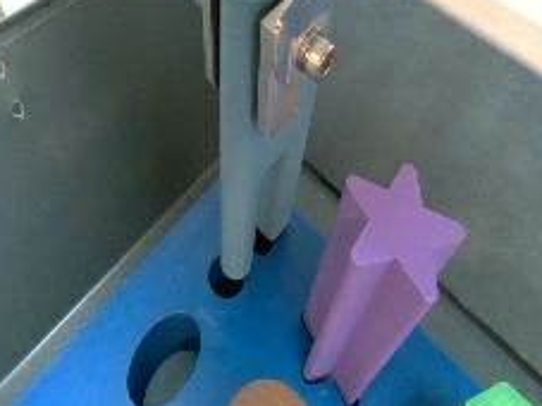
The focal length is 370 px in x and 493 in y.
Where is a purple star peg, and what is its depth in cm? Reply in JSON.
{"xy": [376, 280], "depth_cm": 13.7}
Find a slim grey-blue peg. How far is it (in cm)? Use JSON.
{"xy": [249, 118], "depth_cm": 15.6}
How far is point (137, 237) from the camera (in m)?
0.293
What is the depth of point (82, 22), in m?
0.221
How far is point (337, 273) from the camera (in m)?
0.166
